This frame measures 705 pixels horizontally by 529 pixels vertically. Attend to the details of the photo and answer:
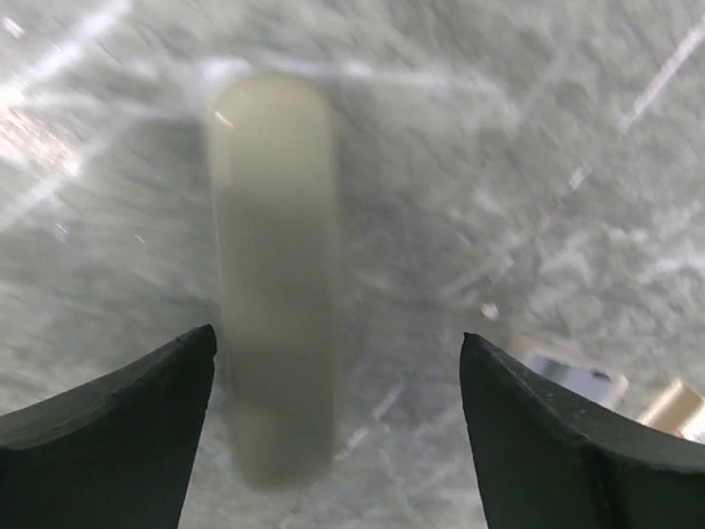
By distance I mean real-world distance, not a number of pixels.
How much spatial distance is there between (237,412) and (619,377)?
153mm

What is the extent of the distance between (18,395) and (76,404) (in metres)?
0.087

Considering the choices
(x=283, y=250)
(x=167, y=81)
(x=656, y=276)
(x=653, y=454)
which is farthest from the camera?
(x=656, y=276)

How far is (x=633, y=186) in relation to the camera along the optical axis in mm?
185

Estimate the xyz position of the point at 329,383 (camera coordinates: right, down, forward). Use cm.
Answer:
(-0.8, 4.3, 18.2)

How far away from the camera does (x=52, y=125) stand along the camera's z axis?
0.129m

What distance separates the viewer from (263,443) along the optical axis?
18.5 centimetres

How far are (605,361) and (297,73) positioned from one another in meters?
0.174

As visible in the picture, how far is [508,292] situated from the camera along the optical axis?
18.9cm

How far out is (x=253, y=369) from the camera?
17.0 centimetres

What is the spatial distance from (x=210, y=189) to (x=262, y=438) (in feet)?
0.304

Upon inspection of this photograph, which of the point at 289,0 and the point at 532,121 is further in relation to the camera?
the point at 532,121

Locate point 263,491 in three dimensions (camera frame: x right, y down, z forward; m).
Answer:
(-0.035, 0.089, 0.196)

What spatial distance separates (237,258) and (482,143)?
0.277ft

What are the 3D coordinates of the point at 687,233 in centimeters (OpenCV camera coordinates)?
(13.4, -1.2, 20.1)

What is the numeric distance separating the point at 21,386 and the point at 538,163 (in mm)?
179

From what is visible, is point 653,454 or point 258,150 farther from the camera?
point 258,150

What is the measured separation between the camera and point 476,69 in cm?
15.2

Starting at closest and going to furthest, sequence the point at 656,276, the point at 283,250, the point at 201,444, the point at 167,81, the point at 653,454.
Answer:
the point at 653,454, the point at 167,81, the point at 283,250, the point at 201,444, the point at 656,276

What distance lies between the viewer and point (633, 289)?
20.6 cm

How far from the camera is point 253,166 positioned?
0.477 ft

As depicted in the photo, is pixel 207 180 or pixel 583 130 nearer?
pixel 207 180

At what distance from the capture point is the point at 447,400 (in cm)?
20.3
